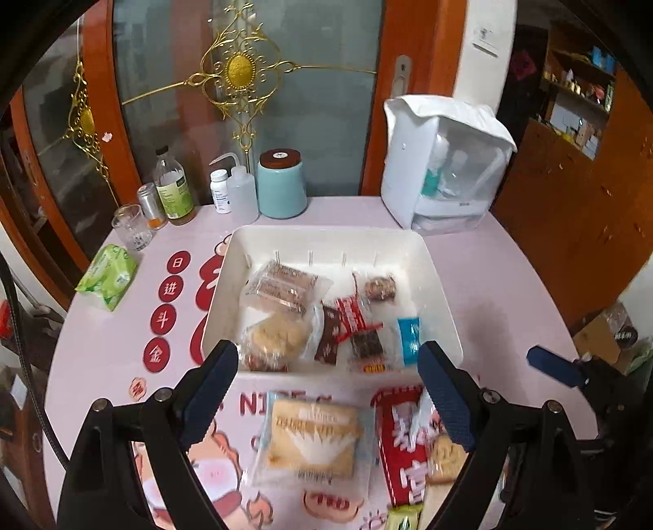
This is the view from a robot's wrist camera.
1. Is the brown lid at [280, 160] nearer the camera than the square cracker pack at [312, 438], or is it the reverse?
Looks like the square cracker pack.
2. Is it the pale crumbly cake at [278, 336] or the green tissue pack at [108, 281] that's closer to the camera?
the pale crumbly cake
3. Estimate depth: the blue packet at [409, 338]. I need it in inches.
Roughly 14.0 in from the viewpoint.
